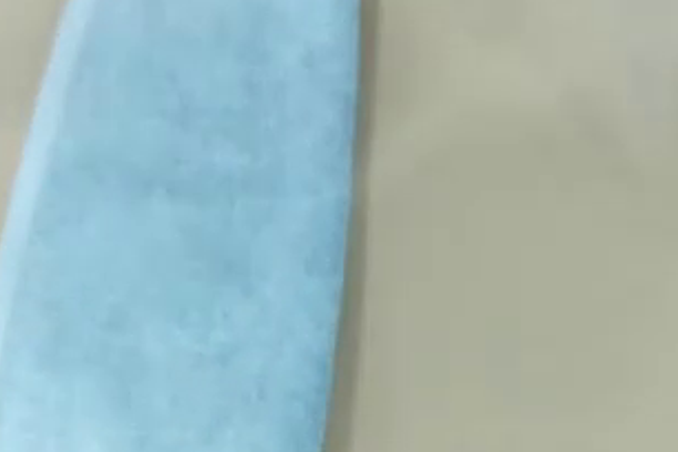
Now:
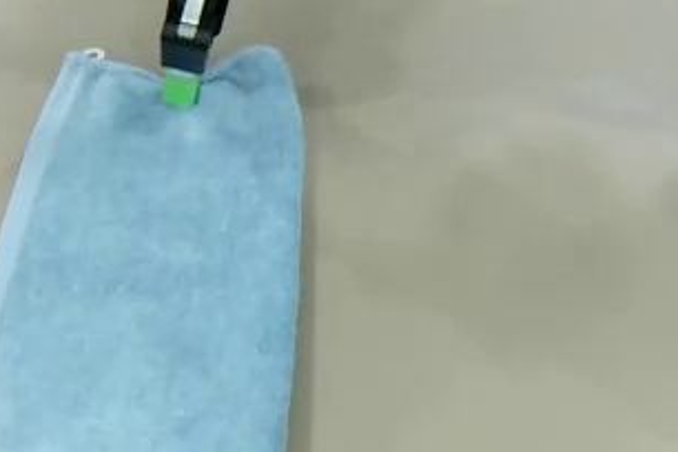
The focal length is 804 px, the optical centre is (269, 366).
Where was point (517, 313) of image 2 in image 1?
[579, 224]
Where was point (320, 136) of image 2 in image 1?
[371, 15]
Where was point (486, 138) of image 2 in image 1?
[552, 21]
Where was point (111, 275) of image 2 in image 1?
[148, 177]
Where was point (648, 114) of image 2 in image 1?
out of view
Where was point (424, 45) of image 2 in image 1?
out of view
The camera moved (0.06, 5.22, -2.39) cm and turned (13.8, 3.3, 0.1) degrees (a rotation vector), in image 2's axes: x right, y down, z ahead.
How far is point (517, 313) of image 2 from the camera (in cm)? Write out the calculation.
In image 1: (579, 224)
Lens distortion: too large to triangulate
Depth by eye ≈ 43.4 cm
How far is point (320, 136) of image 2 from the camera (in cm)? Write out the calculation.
In image 1: (371, 15)
Lens distortion: too large to triangulate
Depth by eye ≈ 49.8 cm
